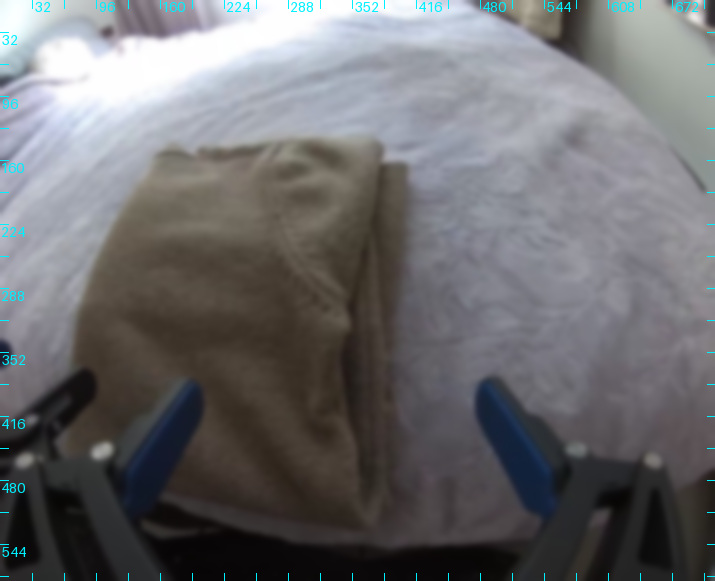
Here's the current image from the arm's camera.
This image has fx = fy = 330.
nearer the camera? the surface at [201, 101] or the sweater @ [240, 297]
The sweater @ [240, 297] is closer.
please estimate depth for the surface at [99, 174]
Somewhere near 0.357m.
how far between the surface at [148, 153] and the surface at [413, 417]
Roughly 0.462m.
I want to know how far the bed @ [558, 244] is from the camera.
Close to 0.188m.
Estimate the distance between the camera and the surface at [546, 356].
0.151m, roughly.
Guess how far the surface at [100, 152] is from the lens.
The depth is 0.410m.
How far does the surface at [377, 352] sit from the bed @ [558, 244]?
Just about 0.144m.
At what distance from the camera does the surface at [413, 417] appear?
It's 0.143m away.
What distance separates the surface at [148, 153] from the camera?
I'd say 0.360m.
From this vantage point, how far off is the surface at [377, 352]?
Its depth is about 0.156m.
